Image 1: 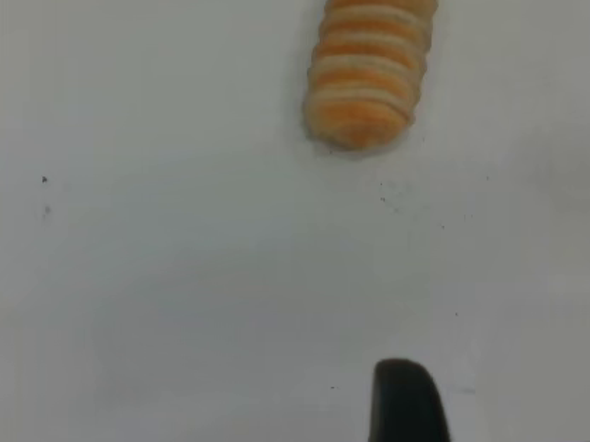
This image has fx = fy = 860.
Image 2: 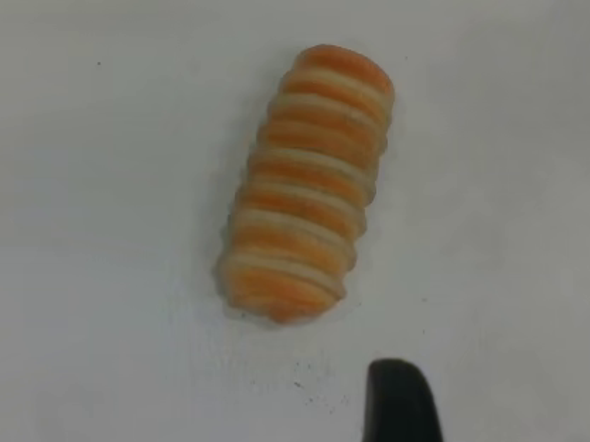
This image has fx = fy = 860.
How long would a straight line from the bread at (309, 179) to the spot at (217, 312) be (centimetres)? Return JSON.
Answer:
{"estimate_cm": 7.9}
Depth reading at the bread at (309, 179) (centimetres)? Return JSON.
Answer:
{"estimate_cm": 40.9}
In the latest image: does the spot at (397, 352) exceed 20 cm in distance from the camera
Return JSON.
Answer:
{"estimate": true}
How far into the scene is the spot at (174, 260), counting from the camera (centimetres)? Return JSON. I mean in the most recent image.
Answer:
{"estimate_cm": 42.4}
